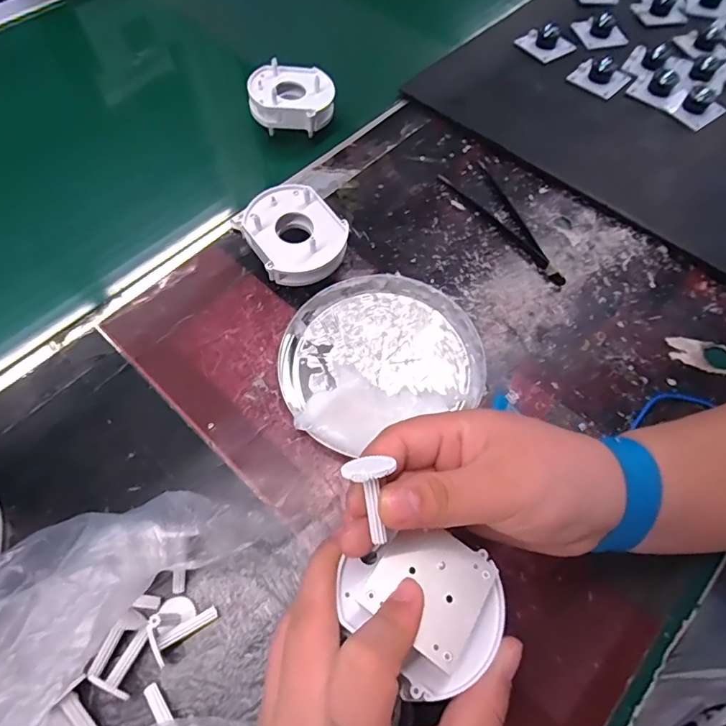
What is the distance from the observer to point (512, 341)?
319mm

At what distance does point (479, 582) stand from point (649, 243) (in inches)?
11.67

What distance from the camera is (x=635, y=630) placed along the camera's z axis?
240mm

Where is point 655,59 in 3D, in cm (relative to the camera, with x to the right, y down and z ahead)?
(27.6, -28.6, 44.4)

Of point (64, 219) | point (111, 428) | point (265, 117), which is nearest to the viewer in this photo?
point (111, 428)

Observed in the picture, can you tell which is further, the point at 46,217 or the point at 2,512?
the point at 46,217

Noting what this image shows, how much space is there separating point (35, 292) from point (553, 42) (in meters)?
0.78

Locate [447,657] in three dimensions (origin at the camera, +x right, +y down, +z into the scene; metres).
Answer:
(0.030, 0.106, 0.170)

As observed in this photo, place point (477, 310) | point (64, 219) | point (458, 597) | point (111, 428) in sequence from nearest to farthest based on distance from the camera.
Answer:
point (458, 597) → point (111, 428) → point (477, 310) → point (64, 219)

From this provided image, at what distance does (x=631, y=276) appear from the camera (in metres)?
0.34

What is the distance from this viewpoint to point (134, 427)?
291mm

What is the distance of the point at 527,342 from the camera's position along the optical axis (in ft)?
1.05

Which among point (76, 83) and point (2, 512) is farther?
point (76, 83)

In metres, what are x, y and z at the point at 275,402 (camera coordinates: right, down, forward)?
(-0.055, 0.025, 0.298)

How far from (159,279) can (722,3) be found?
636mm

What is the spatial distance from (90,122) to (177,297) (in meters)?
0.54

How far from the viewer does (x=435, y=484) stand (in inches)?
7.22

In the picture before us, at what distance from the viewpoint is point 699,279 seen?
0.34 meters

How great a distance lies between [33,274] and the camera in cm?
72.4

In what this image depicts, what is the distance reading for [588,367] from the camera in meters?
0.31

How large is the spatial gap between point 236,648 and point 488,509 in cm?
15.4

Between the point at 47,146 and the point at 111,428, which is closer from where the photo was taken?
the point at 111,428

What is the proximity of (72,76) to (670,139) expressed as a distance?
73.4 cm
